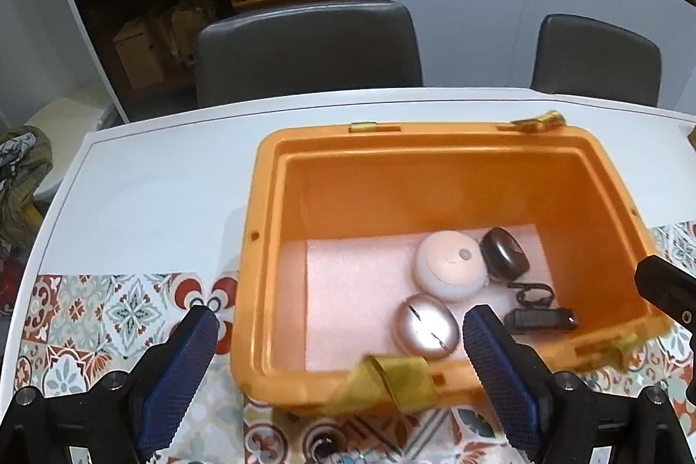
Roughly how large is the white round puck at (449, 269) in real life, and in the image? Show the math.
Real size: about 6.7 cm
Edge pixels: (441, 231), (456, 302)
Size in pixels = sqrt((456 - 441)^2 + (302 - 231)^2) = 73 px
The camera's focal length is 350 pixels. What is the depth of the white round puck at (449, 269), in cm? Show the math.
Depth = focal length * real size / size in pixels = 350 * 6.7 / 73 = 32.1 cm
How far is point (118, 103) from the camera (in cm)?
93.3
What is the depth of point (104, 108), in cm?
101.7
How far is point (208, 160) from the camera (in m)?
0.459
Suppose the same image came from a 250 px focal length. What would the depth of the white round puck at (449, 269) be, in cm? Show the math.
Depth = focal length * real size / size in pixels = 250 * 6.7 / 73 = 22.9 cm
